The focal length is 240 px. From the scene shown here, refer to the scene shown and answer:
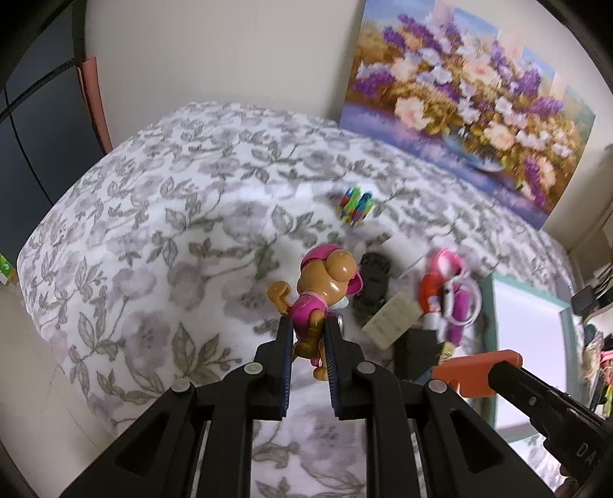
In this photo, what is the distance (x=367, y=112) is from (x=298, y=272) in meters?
0.407

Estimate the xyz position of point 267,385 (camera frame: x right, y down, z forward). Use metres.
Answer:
(-0.014, 0.045, 0.077)

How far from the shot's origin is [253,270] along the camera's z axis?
25.8 centimetres

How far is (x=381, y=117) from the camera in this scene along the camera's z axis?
0.425 meters

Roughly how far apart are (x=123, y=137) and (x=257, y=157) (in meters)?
1.135

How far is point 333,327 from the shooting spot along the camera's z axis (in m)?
0.113

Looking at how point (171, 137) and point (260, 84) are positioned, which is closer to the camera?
point (171, 137)

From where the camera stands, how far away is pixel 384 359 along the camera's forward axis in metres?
0.215

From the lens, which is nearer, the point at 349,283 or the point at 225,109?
the point at 349,283

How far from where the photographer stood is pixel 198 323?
8.55 inches

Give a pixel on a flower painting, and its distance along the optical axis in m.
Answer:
[460, 96], 0.309 m

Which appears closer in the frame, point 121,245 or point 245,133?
point 121,245

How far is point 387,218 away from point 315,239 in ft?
0.385

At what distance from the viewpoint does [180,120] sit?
0.475m

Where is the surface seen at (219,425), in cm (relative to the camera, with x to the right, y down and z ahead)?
(-2.5, 4.7, 5.4)

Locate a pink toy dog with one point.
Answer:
(326, 284)

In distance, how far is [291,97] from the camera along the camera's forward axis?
0.497 metres

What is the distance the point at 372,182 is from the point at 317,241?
14.5 centimetres

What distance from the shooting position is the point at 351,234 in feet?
0.986
